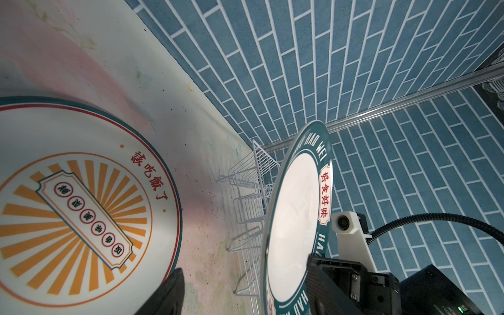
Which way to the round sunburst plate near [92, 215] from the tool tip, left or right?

Left, no doubt.

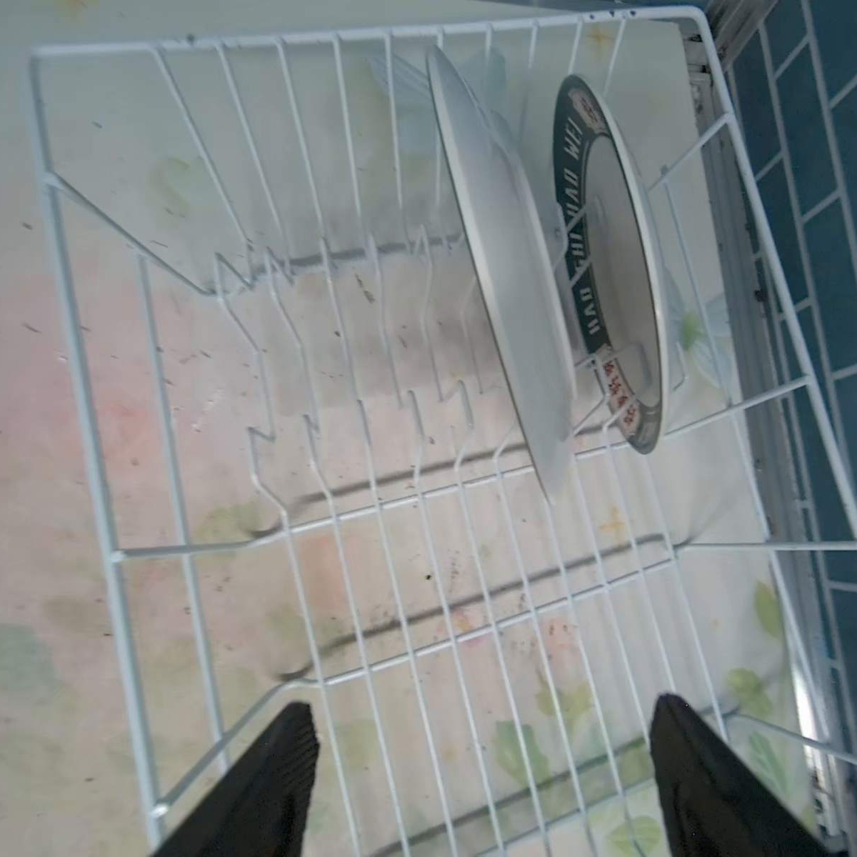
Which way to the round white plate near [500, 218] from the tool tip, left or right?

Right, no doubt.

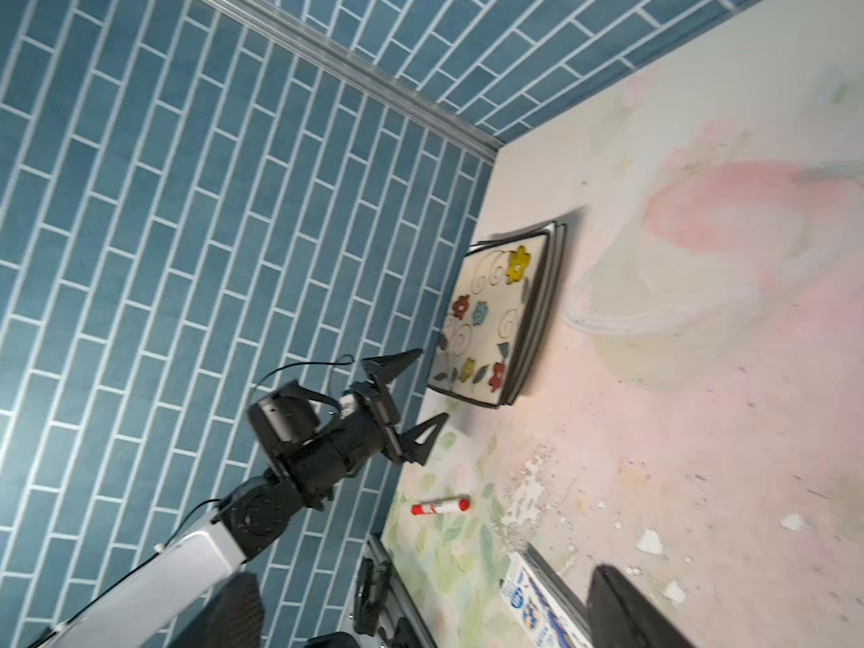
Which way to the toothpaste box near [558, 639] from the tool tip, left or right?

Right, no doubt.

